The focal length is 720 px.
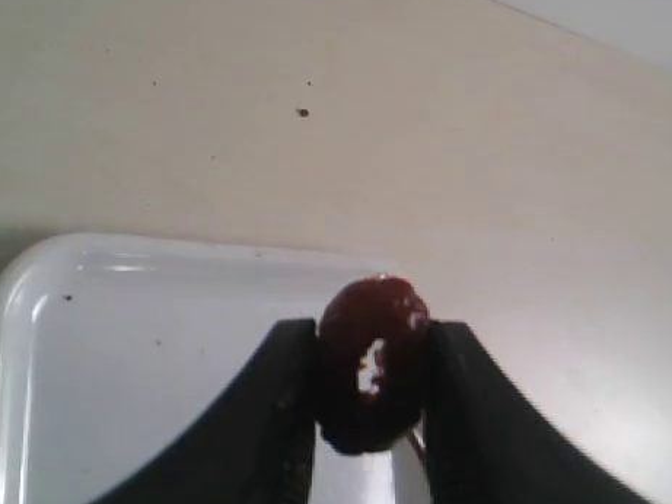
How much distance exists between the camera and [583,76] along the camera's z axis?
1.703 ft

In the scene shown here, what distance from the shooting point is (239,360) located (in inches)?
11.56

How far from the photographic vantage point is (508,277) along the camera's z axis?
41.3 centimetres

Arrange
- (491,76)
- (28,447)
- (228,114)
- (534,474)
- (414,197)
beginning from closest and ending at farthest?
(534,474) → (28,447) → (228,114) → (414,197) → (491,76)

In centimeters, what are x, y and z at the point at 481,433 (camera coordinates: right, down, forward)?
(1.7, 2.1, 8.4)

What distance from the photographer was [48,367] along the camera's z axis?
24.9 centimetres

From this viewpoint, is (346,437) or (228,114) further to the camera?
(228,114)

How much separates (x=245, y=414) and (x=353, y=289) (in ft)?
0.113

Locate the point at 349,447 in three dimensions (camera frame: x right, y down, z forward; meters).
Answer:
(0.002, 0.029, 0.113)

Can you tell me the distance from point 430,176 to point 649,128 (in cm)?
27.7

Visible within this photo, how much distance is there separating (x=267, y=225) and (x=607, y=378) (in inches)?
10.25

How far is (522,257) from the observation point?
42.6cm

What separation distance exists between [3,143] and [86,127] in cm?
3.0

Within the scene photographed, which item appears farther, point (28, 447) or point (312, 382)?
point (28, 447)

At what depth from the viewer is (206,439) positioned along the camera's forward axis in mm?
83

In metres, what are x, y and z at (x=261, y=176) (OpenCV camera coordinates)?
(-0.033, -0.033, 0.318)

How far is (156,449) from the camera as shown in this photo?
10.51 inches

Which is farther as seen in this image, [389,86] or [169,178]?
[389,86]

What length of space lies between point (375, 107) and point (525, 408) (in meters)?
0.298

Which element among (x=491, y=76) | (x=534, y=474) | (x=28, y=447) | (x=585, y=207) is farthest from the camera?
(x=585, y=207)

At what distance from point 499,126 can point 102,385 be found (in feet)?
0.932

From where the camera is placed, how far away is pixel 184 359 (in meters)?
0.279

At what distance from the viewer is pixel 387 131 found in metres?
0.374
